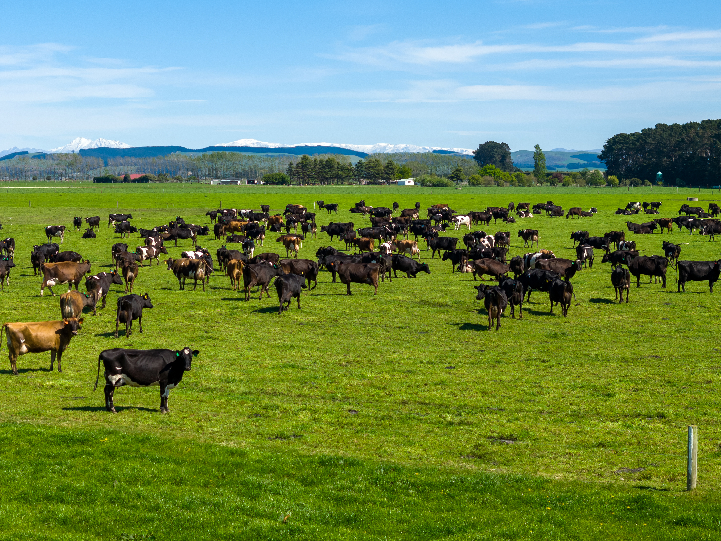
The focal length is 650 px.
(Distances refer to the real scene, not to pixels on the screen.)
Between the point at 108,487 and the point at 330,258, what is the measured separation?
26.6 meters

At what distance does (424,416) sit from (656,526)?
6321mm

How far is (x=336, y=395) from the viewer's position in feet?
56.1

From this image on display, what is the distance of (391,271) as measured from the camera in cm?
4046

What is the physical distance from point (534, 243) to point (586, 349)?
109 ft

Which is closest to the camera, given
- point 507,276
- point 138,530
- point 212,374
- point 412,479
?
point 138,530

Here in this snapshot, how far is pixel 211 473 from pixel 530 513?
18.9ft

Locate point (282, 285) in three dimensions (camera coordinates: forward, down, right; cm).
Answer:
(2790, 65, -337)

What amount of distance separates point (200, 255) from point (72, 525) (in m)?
28.6

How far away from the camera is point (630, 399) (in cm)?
1674

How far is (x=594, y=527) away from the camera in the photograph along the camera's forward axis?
33.6 feet

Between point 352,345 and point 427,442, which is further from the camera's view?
point 352,345

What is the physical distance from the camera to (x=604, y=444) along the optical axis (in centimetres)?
1389

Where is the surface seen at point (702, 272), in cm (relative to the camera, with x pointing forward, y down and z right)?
(3236, 9, 1721)

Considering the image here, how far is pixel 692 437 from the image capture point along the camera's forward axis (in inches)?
436

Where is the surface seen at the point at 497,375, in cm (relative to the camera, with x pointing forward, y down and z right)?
(1896, 308, 404)

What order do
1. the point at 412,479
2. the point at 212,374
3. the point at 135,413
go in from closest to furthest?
the point at 412,479 → the point at 135,413 → the point at 212,374

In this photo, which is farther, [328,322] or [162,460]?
[328,322]

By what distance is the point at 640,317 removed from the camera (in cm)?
2680

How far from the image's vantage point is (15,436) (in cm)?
1333

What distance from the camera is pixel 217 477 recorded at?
39.1ft

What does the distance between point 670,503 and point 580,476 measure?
5.54 feet

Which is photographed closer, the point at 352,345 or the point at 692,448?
the point at 692,448
